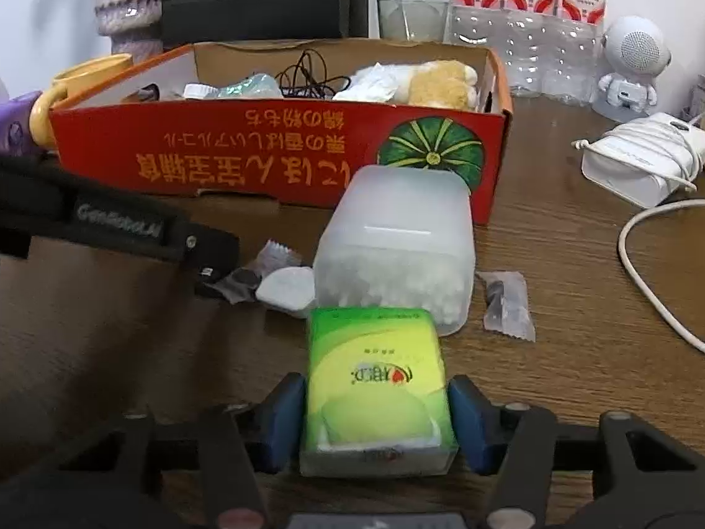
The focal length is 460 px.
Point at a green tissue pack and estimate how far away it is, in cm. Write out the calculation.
Position in the image: (378, 407)
Edge pixels: (307, 392), (445, 392)
Size in the image = 445 - 307 = 138 px
Actual size: about 4.0 cm
Distance from the camera = focal length * actual size / size in the image = 460 * 4.0 / 138 = 13.3 cm
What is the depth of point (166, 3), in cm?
47.7
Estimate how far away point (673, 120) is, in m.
0.356
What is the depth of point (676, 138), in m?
0.324
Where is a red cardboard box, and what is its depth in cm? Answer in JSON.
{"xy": [288, 149], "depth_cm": 25.7}
